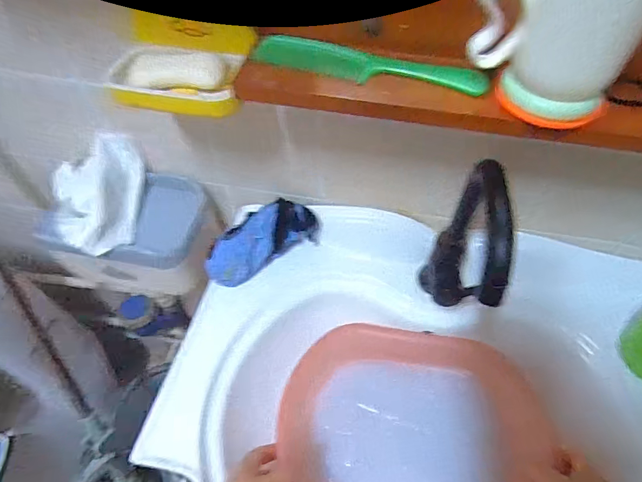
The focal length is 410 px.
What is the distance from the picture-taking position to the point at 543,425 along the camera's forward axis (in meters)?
0.479

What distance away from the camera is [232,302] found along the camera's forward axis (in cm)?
58.7

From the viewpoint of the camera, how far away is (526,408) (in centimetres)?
50.1

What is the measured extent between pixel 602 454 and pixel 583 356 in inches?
4.58

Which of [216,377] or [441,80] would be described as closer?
[441,80]

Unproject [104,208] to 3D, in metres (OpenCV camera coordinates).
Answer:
(-0.289, -0.044, 0.576)

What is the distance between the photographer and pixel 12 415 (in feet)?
2.730

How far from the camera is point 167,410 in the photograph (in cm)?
50.6

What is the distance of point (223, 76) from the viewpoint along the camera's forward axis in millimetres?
409

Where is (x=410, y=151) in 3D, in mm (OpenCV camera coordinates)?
(128, -126, 569)

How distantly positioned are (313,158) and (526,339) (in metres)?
0.374

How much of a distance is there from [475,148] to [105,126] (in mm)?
520

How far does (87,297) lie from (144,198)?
1.529 feet

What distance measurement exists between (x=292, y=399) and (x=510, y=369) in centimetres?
29.5

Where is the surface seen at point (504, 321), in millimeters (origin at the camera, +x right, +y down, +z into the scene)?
(250, 110, 535)

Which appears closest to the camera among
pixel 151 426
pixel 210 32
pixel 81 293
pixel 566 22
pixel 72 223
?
pixel 566 22

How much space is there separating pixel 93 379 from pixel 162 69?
81.4 cm

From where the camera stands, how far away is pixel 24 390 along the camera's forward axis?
33.45 inches

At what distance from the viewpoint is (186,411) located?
518 millimetres

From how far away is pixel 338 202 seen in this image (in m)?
0.588

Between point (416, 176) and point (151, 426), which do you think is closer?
point (151, 426)

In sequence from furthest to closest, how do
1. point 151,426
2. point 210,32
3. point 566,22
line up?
point 151,426 → point 210,32 → point 566,22

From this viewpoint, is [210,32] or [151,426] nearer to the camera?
[210,32]
